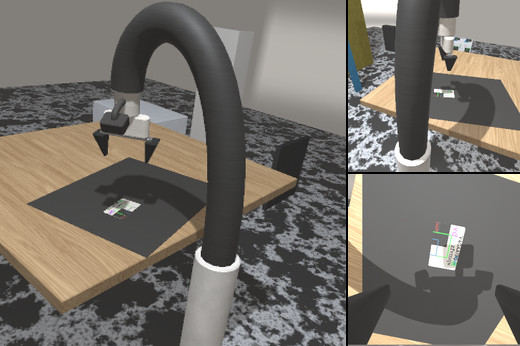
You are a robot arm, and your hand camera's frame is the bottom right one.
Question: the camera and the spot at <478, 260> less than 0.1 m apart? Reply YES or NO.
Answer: NO

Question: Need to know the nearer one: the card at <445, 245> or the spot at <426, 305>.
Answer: card at <445, 245>

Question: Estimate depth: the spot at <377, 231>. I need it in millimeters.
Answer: 230

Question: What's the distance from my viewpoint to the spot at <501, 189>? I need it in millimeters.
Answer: 182

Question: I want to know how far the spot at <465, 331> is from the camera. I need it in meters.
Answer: 0.317

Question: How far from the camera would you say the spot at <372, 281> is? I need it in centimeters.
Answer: 27.7

